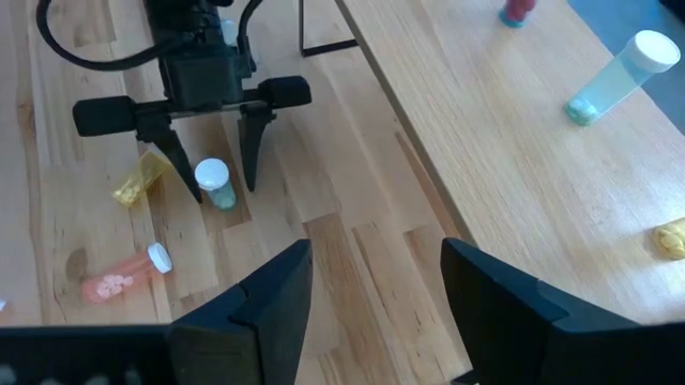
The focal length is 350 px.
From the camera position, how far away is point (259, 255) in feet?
1.059

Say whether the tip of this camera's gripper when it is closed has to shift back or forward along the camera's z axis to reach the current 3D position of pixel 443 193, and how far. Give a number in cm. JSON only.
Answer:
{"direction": "forward", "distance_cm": 10.5}

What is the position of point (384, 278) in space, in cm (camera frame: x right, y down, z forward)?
(3.3, 8.2, 32.9)

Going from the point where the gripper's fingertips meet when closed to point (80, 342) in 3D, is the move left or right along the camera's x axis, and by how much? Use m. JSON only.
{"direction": "left", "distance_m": 0.038}

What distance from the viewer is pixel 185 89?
246mm

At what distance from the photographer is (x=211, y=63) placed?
0.243 meters

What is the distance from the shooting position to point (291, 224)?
0.339m

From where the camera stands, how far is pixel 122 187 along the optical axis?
1.068 ft

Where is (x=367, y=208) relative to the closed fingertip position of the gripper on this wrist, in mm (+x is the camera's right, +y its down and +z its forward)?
(7, -3, 247)

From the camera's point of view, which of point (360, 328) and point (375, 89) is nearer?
point (360, 328)

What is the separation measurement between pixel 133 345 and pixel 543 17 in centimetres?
35.4

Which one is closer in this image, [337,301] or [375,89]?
[337,301]

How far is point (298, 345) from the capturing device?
0.087 metres

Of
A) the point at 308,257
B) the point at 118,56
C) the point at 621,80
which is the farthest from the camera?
the point at 118,56

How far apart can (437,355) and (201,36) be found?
321mm

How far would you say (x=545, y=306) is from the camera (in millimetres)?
64

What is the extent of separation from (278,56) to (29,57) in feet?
0.886

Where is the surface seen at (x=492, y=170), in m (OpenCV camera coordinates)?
(0.091, -0.014, 0.220)

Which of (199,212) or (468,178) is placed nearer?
(468,178)

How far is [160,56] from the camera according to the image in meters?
0.245

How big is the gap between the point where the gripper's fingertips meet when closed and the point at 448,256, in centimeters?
2.0

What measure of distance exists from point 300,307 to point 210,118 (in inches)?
13.32

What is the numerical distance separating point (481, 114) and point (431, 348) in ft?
0.677

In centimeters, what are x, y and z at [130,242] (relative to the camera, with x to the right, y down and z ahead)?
(-20.0, 4.5, 31.2)

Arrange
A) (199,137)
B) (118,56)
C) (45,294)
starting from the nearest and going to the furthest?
1. (45,294)
2. (199,137)
3. (118,56)

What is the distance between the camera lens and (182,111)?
0.281m

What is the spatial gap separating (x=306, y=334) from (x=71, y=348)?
286mm
